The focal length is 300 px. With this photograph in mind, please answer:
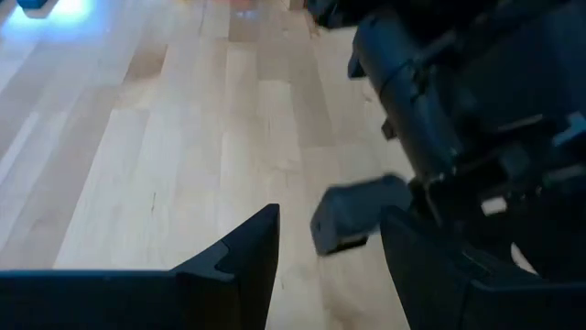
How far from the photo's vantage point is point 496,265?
0.205ft

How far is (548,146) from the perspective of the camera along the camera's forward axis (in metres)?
0.107

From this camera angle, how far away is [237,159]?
34.1 centimetres

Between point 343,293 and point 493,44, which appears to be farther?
point 343,293

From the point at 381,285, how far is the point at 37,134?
0.408m

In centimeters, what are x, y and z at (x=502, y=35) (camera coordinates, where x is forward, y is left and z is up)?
(11.1, -7.8, 5.0)

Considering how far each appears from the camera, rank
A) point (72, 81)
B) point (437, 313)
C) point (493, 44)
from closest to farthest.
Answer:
point (437, 313), point (493, 44), point (72, 81)

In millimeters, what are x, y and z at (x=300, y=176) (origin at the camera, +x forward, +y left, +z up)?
(335, -6, -9)

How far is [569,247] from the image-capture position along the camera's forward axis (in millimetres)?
105

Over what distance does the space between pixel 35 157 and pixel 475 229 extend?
16.13 inches

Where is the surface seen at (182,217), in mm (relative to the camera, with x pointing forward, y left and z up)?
(293, 112, -49)

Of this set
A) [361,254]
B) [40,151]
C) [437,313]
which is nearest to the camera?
[437,313]

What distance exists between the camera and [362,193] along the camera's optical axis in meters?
0.100

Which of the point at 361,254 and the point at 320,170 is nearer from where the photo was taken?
the point at 361,254

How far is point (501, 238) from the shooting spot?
110mm

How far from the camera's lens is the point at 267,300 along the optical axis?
87 millimetres

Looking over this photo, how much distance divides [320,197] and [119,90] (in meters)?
0.301

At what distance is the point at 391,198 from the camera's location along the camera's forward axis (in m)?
0.103

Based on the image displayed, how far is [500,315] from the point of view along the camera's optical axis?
0.166 feet

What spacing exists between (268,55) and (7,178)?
0.355 meters

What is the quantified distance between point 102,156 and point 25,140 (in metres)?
0.091

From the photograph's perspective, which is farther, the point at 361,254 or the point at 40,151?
the point at 40,151

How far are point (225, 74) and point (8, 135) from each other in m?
0.262
